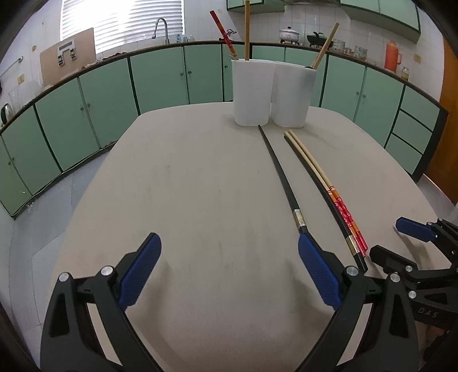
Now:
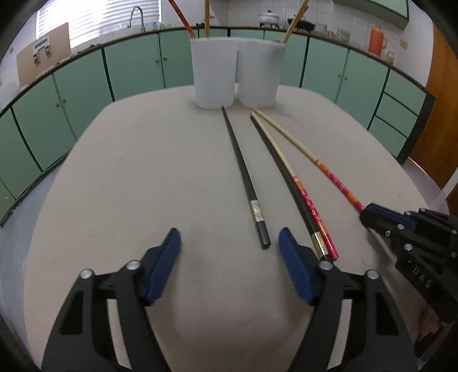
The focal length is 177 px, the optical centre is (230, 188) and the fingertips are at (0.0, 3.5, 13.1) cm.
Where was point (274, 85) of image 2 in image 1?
[305, 107]
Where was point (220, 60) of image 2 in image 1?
[259, 82]
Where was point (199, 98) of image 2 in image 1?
[238, 115]
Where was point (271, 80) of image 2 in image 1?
[303, 102]
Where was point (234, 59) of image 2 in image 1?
[271, 81]
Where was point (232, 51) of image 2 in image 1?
[269, 74]
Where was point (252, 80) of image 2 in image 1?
[287, 101]
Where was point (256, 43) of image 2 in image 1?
[292, 68]
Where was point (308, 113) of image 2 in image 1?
[334, 134]
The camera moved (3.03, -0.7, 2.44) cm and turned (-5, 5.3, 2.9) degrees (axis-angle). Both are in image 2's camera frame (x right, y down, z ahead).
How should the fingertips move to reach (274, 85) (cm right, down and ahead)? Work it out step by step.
Match in image 1: (305, 107)
Lens distortion: too large to triangulate
Depth by eye ≈ 25.5 cm
Right of the camera ≈ 7.5 cm
Down from the camera ≈ -17.2 cm
Offset = (right, down, depth) - fingertips = (7.5, -17.2, 25.5) - (0.0, 3.5, 13.1) = (7.5, -20.7, 12.4) cm
Is that point where the fingertips would close? no
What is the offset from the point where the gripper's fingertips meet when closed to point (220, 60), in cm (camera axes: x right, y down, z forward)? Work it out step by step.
Match in image 1: (259, 82)
Lens distortion: too large to triangulate
Depth by eye ≈ 20.9 cm
Right of the camera ≈ -1.4 cm
Down from the camera ≈ -18.7 cm
Offset = (right, down, depth) - fingertips = (-1.4, -18.7, 20.9) - (0.0, 3.5, 13.1) = (-1.4, -22.2, 7.8) cm
Is that point where the fingertips would close? no
